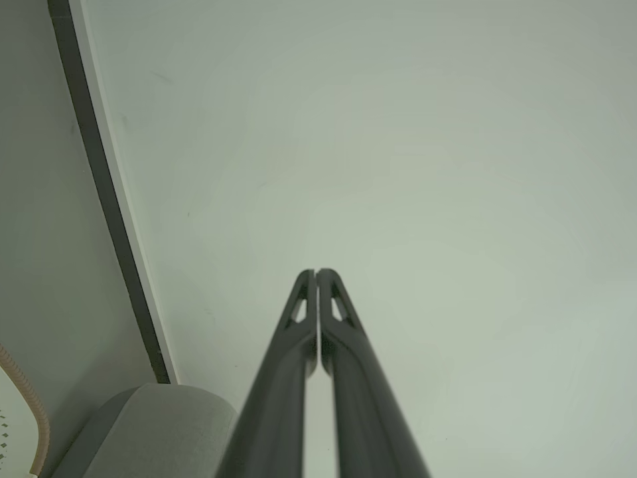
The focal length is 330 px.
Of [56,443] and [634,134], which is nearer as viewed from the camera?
[56,443]

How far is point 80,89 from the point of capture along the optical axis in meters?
0.619

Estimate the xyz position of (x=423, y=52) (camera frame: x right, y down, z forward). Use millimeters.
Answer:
(193, -342, 603)

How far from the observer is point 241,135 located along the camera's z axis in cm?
66.3

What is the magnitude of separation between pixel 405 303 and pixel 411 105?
47.1cm

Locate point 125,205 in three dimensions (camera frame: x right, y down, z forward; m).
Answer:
(-0.434, -0.076, 0.715)

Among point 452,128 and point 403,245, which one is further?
point 403,245

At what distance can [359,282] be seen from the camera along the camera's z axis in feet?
2.650

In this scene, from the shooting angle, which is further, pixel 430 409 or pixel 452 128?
pixel 430 409

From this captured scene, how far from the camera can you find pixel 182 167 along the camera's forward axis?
690 millimetres

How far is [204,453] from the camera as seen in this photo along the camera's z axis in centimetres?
58.4

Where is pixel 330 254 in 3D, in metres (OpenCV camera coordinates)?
(0.030, 0.038, 0.776)

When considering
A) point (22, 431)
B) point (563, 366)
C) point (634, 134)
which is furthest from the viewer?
point (563, 366)

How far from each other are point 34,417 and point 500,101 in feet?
2.984

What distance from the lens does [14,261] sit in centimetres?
49.9

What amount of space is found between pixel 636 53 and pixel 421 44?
1.330 ft

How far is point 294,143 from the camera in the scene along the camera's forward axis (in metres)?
0.670

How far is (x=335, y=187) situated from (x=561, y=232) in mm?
536

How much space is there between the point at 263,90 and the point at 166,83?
7.45 inches

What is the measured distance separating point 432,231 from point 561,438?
3.084 feet

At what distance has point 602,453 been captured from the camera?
1072 mm

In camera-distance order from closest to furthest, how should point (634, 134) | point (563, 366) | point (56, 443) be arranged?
point (56, 443), point (634, 134), point (563, 366)

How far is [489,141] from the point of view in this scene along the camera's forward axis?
668 millimetres
